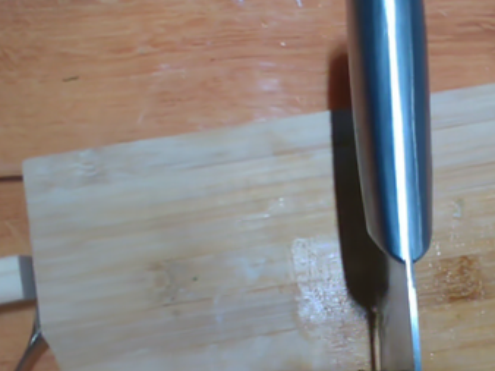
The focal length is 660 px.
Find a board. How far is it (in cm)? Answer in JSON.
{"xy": [208, 263], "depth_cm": 28.3}
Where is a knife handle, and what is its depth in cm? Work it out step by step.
Location: (387, 37)
Edges: (355, 117), (428, 113)
Size in pixels = √((428 − 355)² + (117 − 113)²) = 73 px
Physical size ≈ 2.1 cm
Distance = focal length × physical size / size in pixels = 660 × 2.1 / 73 = 19.0 cm
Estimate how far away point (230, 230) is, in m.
0.284
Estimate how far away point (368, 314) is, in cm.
27.7
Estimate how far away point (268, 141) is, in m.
0.287
